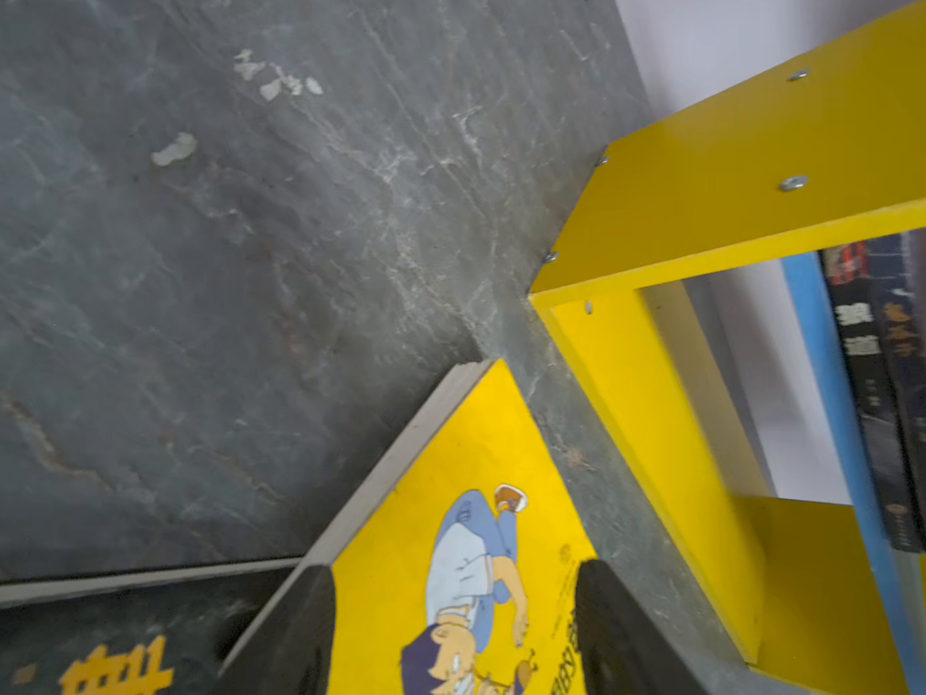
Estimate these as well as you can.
In the camera image, is the yellow cartoon book at 436,578 up or down from the black book at 909,260?
Answer:
Down.
If you use the yellow cartoon book at 436,578 as a reference, is the black book at 909,260 on the left or the right in the photo?
Answer:
Right.
